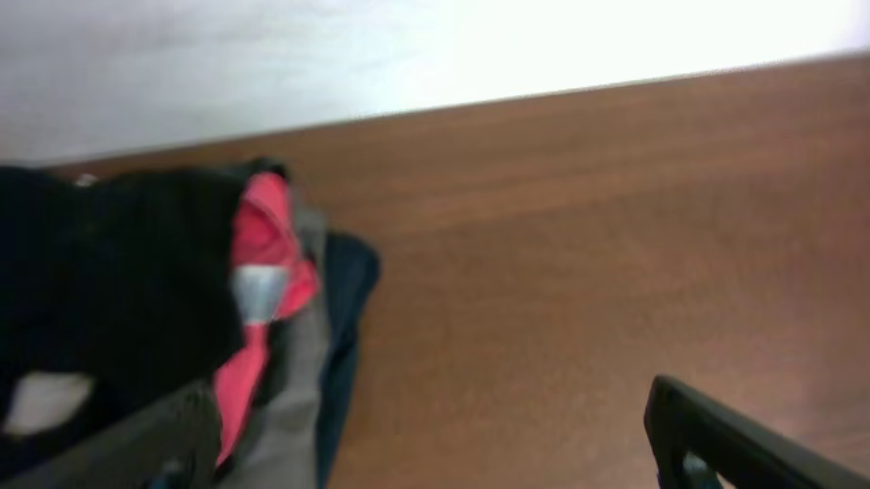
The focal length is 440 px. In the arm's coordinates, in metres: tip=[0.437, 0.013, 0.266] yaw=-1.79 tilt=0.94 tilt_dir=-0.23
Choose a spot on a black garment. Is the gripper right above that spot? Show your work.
Black garment: pixel (123, 284)
Spot straight below the gripper: (426, 456)
Offset right in the picture ≈ -0.168 m
Offset up in the picture ≈ 0.076 m
Picture right, in the arm's axes = (cos(yaw), sin(yaw)) = (cos(-1.79), sin(-1.79)) = (-0.217, -0.976)
Picture up, in the arm's axes = (-sin(yaw), cos(yaw)) = (0.976, -0.217)
Move = offset right × picture right + offset up × picture up = -0.168 × (-0.217, -0.976) + 0.076 × (0.976, -0.217) = (0.111, 0.147) m
New position = tip + move = (0.437, 0.013) + (0.111, 0.147) = (0.548, 0.160) m
Distance to move = √(0.111² + 0.147²) = 0.184 m
Lined up (within 0.02 m)? 0.184 ≥ 0.02, so no
